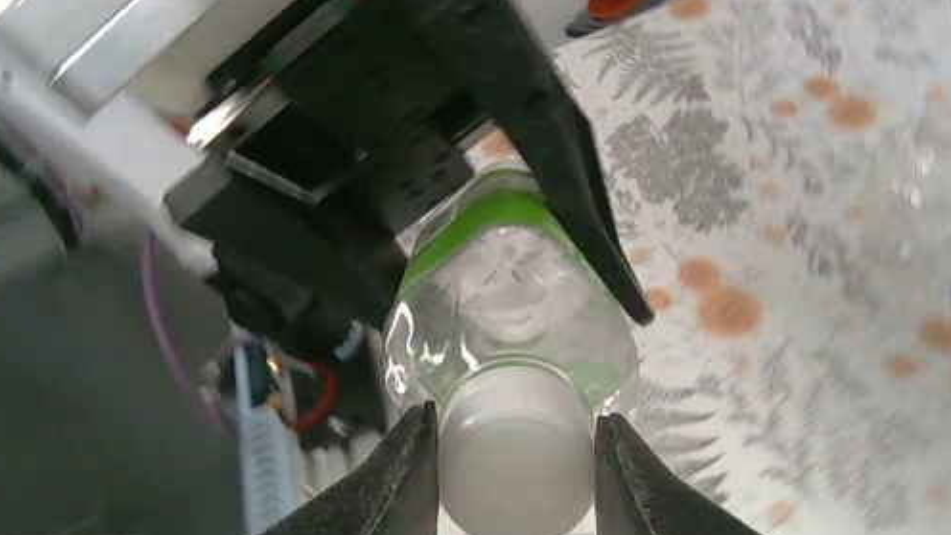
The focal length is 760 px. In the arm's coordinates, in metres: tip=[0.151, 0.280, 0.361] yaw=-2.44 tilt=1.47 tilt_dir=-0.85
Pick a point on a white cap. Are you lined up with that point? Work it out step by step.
White cap: pixel (516, 451)
Spot straight below the gripper: (522, 425)
Offset right in the image ≈ 0.006 m
Offset up in the image ≈ -0.018 m
Image right, in the arm's axes = (cos(yaw), sin(yaw)) = (cos(-2.44), sin(-2.44)) = (-0.764, -0.645)
Image up, in the arm's axes = (-sin(yaw), cos(yaw)) = (0.645, -0.764)
Move = offset right * image right + offset up * image up = 0.006 * (-0.764, -0.645) + (-0.018) * (0.645, -0.764) = (-0.016, 0.010) m
Goal = tip + move = (0.151, 0.280) + (-0.016, 0.010) = (0.135, 0.290) m
Length of the move = sqrt((-0.016)^2 + 0.010^2) = 0.019 m
Lined up (within 0.02 m)? 0.019 < 0.02, so yes
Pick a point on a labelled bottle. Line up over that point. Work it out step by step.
Labelled bottle: pixel (509, 332)
Spot straight below the gripper: (522, 425)
Offset right in the image ≈ -0.005 m
Offset up in the image ≈ 0.031 m
Image right, in the arm's axes = (cos(yaw), sin(yaw)) = (cos(-2.44), sin(-2.44)) = (-0.764, -0.645)
Image up, in the arm's axes = (-sin(yaw), cos(yaw)) = (0.645, -0.764)
Move = offset right * image right + offset up * image up = -0.005 * (-0.764, -0.645) + 0.031 * (0.645, -0.764) = (0.024, -0.020) m
Goal = tip + move = (0.151, 0.280) + (0.024, -0.020) = (0.175, 0.260) m
Length of the move = sqrt(0.024^2 + (-0.020)^2) = 0.031 m
Already lined up (within 0.02 m)? 0.031 >= 0.02, so no
